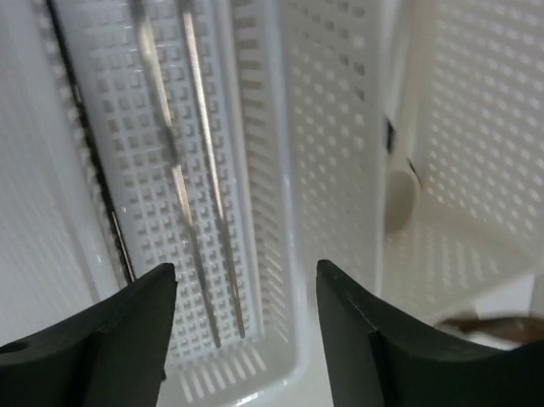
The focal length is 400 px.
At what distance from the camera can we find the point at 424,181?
0.952ft

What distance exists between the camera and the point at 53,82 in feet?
0.58

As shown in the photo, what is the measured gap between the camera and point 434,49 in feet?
0.83

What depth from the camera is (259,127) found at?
0.21 metres

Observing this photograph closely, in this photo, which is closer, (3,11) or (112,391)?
(112,391)

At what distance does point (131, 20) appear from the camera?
0.600 feet

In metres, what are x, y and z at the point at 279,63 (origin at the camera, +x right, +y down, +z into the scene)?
(0.003, -0.063, 0.183)

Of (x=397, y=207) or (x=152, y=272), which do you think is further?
(x=397, y=207)

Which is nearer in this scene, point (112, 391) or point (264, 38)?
point (112, 391)

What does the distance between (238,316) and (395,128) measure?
15.9cm

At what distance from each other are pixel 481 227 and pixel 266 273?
5.43 inches

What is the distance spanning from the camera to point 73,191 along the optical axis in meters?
0.20

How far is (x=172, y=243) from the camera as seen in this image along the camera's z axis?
22.8 centimetres

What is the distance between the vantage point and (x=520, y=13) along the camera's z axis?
20.5 centimetres

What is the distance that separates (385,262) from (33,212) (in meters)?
0.20

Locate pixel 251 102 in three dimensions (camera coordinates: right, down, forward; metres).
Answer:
(-0.011, -0.052, 0.208)

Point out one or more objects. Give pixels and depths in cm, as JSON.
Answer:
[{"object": "low white tray", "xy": [228, 394], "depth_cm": 24.6}]

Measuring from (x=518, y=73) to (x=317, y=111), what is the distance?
120mm
